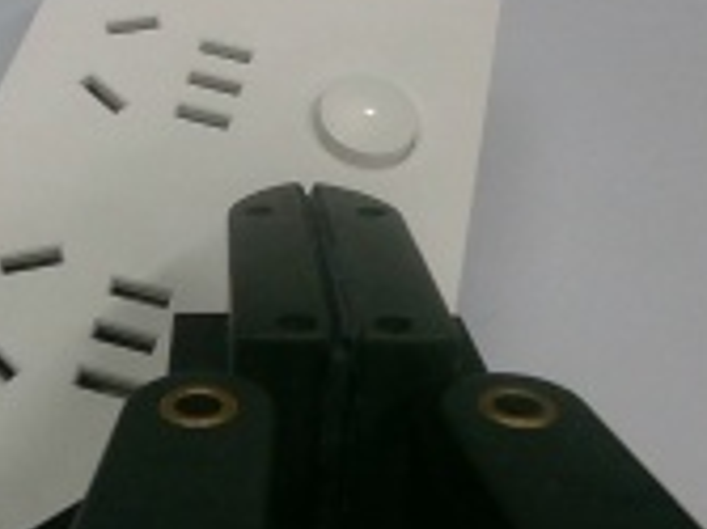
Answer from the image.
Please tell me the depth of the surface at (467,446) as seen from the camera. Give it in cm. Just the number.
7.3
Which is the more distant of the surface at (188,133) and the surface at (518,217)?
surface at (518,217)
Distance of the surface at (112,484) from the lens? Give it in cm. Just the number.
6.5
